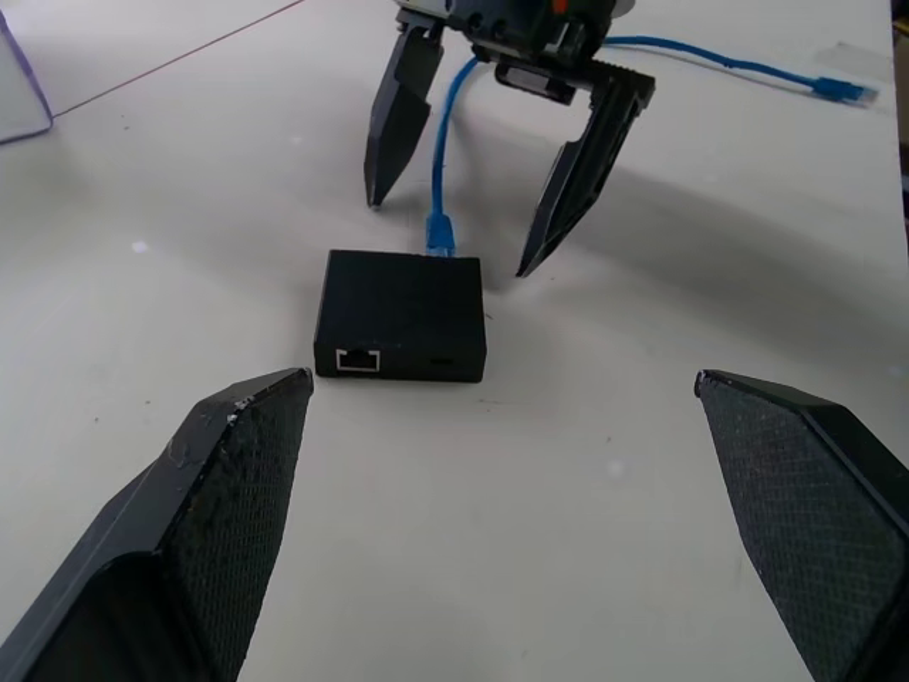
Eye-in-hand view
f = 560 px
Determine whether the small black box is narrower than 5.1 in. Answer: yes
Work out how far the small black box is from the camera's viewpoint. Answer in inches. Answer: roughly 7.2 in
